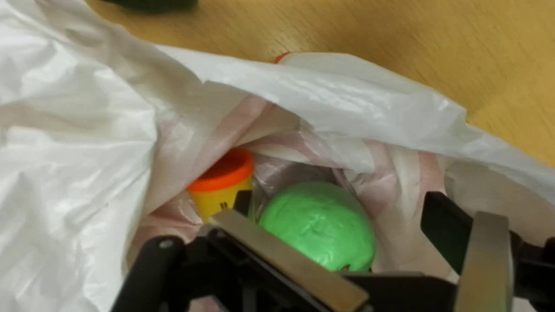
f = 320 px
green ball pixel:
(x=318, y=225)
